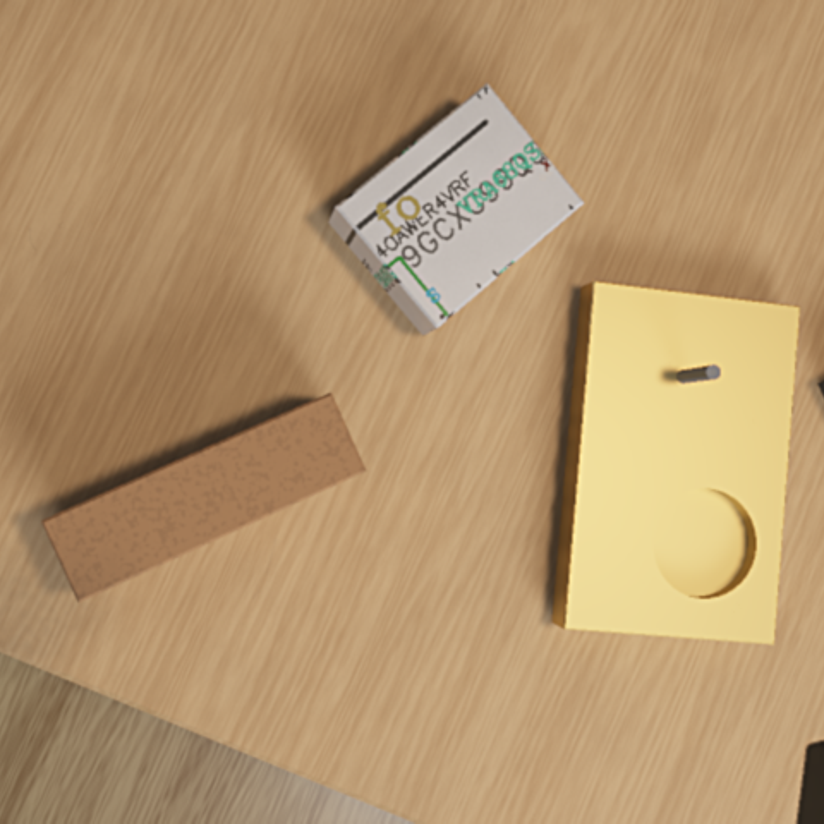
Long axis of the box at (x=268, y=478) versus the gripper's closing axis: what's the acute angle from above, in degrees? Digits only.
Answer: 24
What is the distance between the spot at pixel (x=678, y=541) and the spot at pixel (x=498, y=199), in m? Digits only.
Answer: 0.128
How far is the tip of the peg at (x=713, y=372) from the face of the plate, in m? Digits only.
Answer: 0.022
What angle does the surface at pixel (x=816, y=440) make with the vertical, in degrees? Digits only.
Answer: 90
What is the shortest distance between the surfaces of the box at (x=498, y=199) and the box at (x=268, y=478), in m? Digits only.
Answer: 0.039
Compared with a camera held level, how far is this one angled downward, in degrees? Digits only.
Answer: 80
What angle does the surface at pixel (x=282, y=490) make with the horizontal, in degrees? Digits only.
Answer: 0
